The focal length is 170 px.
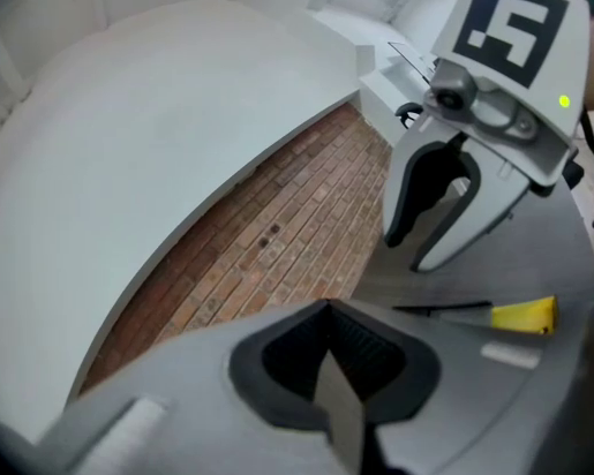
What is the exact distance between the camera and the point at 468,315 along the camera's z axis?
245mm

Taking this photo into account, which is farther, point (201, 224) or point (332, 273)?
point (332, 273)

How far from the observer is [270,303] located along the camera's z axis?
25.19 inches

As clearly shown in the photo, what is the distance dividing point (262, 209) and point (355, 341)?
0.642m

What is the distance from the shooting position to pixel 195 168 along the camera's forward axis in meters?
0.487

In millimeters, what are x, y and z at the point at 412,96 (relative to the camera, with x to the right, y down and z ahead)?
(1025, -1267, 1056)

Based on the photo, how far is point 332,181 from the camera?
806 millimetres

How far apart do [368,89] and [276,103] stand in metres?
0.679

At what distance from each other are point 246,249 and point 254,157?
13.04 inches

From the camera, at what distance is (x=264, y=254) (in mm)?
659

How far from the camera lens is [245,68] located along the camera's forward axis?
0.582 m

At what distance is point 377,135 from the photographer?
98.9cm

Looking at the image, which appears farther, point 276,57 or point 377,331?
point 276,57

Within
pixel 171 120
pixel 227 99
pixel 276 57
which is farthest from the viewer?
pixel 276 57

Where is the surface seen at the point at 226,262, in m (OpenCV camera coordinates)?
(-0.251, 0.091, 0.612)

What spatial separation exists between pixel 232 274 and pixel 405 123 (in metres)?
0.959

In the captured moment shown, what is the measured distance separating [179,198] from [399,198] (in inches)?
21.92

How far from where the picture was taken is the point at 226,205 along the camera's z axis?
63.4cm

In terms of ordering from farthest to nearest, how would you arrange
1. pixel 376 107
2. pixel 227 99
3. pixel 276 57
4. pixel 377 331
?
pixel 376 107
pixel 276 57
pixel 227 99
pixel 377 331

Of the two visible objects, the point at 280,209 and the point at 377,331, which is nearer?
the point at 377,331

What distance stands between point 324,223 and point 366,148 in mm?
596

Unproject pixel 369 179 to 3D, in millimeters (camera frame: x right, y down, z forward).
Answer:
(409, -326, 891)

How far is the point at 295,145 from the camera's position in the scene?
0.767 meters
